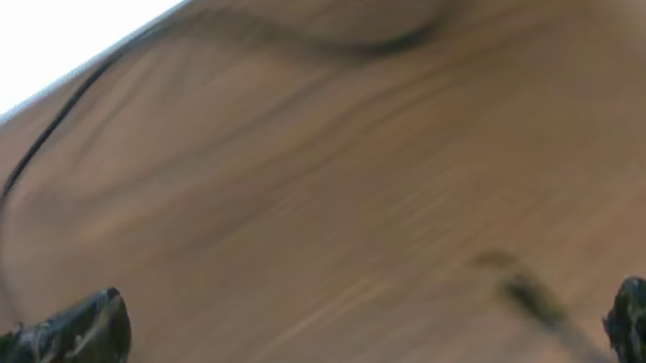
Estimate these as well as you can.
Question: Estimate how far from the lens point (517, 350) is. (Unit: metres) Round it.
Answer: about 0.26 metres

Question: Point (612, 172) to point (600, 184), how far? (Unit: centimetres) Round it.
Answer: about 1 centimetre

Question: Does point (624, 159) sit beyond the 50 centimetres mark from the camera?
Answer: no

